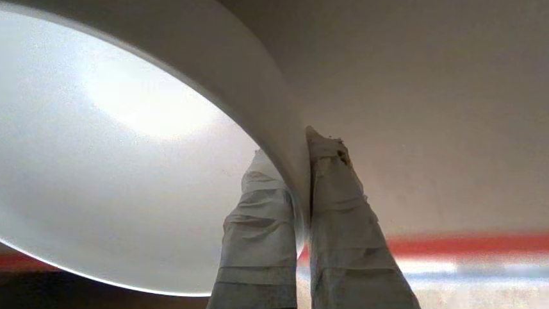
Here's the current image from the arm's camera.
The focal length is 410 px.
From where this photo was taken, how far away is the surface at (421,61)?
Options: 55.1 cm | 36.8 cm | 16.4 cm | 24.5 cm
16.4 cm
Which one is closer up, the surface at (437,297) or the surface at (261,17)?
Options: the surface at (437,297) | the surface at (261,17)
the surface at (261,17)
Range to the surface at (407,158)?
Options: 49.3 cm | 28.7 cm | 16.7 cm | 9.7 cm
16.7 cm
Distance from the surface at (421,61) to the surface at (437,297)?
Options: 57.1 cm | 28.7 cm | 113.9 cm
57.1 cm
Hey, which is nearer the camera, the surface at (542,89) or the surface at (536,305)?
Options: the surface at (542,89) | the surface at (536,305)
the surface at (542,89)
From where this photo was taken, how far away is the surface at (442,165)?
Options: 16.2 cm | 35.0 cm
16.2 cm
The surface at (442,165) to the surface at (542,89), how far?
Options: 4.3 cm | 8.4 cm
4.3 cm
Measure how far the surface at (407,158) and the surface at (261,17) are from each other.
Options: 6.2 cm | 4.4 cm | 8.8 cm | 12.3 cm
8.8 cm
